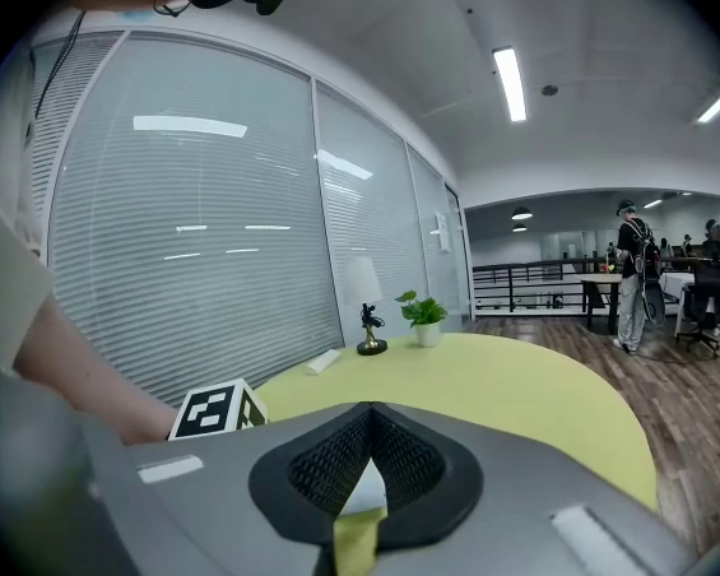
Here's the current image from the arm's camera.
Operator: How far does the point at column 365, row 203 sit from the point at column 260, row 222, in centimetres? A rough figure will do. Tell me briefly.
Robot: About 68 centimetres.
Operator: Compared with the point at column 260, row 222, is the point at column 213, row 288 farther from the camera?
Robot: No.
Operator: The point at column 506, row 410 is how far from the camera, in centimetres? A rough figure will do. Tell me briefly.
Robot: It's 28 centimetres away.
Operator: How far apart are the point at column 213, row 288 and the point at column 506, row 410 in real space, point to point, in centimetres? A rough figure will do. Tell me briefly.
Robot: Around 88 centimetres, point to point.
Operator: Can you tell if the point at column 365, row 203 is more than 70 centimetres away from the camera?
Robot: Yes.
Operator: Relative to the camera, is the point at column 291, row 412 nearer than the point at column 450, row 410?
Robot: No.
